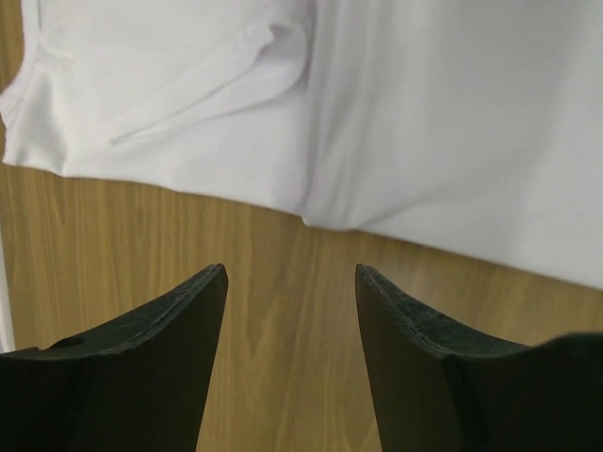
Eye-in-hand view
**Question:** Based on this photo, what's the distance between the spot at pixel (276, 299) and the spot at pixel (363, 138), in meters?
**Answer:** about 0.108 meters

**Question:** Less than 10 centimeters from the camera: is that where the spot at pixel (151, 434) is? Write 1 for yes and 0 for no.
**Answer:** 1

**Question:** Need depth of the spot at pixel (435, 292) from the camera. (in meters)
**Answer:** about 0.191 meters

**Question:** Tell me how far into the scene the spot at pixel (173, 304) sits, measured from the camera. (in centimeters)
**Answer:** about 10.0 centimeters

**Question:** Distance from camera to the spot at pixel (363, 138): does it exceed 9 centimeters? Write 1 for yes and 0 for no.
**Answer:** 1

